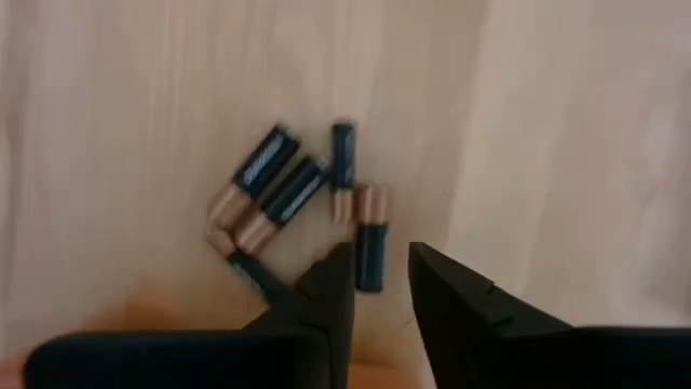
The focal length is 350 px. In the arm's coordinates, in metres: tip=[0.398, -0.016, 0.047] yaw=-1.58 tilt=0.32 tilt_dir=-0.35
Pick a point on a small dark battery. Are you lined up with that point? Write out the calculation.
Small dark battery: pixel (276, 149)
Going straight down, the gripper lands at: (360, 233)
Error right in the image ≈ -0.034 m
Error up in the image ≈ 0.036 m
Image right, in the arm's axes = (cos(yaw), sin(yaw)) = (cos(-1.58), sin(-1.58)) = (-0.009, -1.000)
Image up, in the arm's axes = (-sin(yaw), cos(yaw)) = (1.000, -0.009)
Move = error right * image right + error up * image up = -0.034 * (-0.009, -1.000) + 0.036 * (1.000, -0.009) = (0.036, 0.034) m
New position = tip + move = (0.398, -0.016) + (0.036, 0.034) = (0.434, 0.018) m
Length of the move = sqrt(0.036^2 + 0.034^2) = 0.050 m
Lined up (within 0.02 m)? 0.050 >= 0.02, so no
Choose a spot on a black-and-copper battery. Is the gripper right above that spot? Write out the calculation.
Black-and-copper battery: pixel (373, 196)
Going straight down, the gripper lands at: (360, 233)
Error right in the image ≈ 0.006 m
Error up in the image ≈ 0.016 m
Image right, in the arm's axes = (cos(yaw), sin(yaw)) = (cos(-1.58), sin(-1.58)) = (-0.009, -1.000)
Image up, in the arm's axes = (-sin(yaw), cos(yaw)) = (1.000, -0.009)
Move = error right * image right + error up * image up = 0.006 * (-0.009, -1.000) + 0.016 * (1.000, -0.009) = (0.016, -0.006) m
New position = tip + move = (0.398, -0.016) + (0.016, -0.006) = (0.414, -0.022) m
Length of the move = sqrt(0.016^2 + (-0.006)^2) = 0.017 m
Lined up (within 0.02 m)? 0.017 < 0.02, so yes
